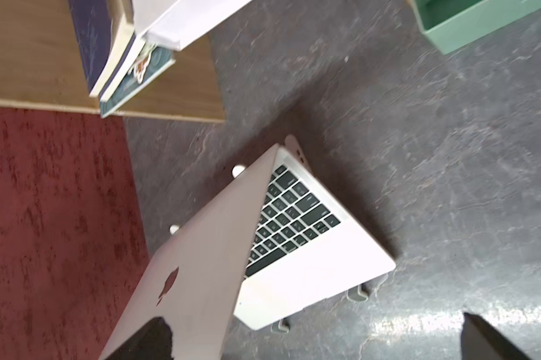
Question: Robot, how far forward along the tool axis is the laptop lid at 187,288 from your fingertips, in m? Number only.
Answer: 0.136

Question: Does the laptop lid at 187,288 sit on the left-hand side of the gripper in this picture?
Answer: Yes.

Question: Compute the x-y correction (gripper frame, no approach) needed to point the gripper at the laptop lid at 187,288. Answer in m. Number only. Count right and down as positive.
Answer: -0.113, 0.130

